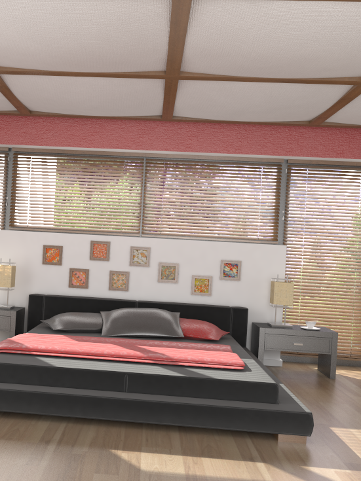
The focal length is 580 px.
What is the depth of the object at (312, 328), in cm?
543.1
